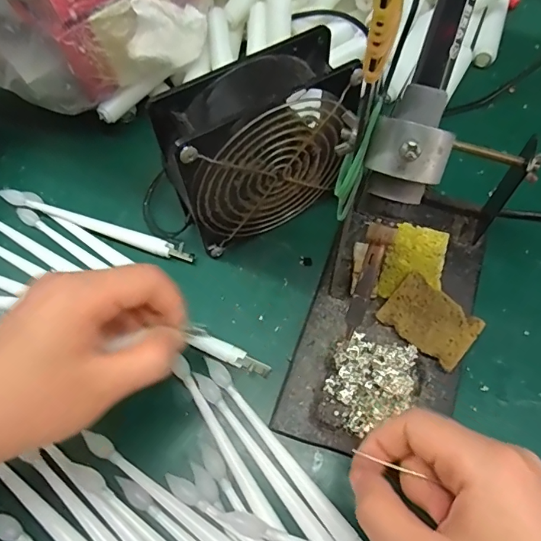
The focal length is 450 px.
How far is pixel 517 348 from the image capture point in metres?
0.295

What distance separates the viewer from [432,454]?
0.192 m

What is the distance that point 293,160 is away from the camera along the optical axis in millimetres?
279

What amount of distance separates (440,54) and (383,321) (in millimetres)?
165

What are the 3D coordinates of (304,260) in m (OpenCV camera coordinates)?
(0.024, -0.007, 0.325)

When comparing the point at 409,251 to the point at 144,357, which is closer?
the point at 144,357

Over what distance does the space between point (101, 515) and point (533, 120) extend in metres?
0.419

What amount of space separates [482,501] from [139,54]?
1.078 feet

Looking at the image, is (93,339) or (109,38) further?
(109,38)

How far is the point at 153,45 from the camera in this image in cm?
32.3

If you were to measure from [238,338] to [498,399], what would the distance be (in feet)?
0.557

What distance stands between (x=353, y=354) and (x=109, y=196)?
221 mm

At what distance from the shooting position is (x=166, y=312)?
0.767ft

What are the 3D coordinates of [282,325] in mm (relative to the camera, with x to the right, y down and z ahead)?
(8, 37, 308)

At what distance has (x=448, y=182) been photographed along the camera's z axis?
0.351 m

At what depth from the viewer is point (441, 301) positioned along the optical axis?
28.6 cm

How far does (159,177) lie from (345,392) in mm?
211

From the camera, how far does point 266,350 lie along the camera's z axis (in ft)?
0.990

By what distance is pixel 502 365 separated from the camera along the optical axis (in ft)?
0.955

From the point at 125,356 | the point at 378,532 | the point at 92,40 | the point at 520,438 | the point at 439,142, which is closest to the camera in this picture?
the point at 439,142

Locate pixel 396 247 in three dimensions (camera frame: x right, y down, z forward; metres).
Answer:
(0.087, -0.016, 0.311)

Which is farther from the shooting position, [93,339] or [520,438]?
[520,438]

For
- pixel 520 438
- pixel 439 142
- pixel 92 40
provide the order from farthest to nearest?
pixel 92 40 > pixel 520 438 > pixel 439 142
